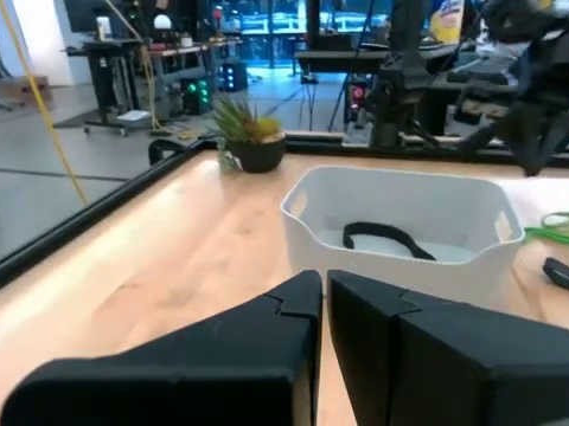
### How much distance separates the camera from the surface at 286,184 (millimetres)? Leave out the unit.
602

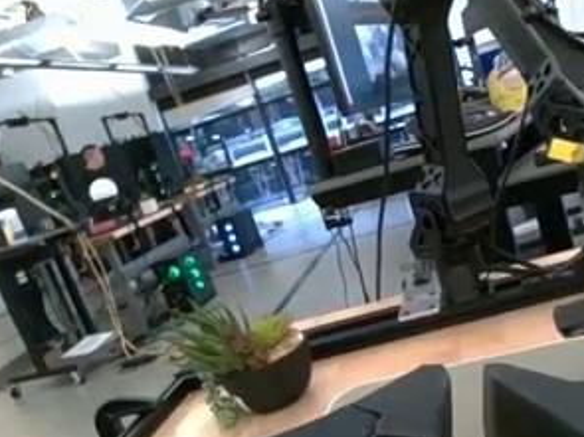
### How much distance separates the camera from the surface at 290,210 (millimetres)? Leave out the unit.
4704

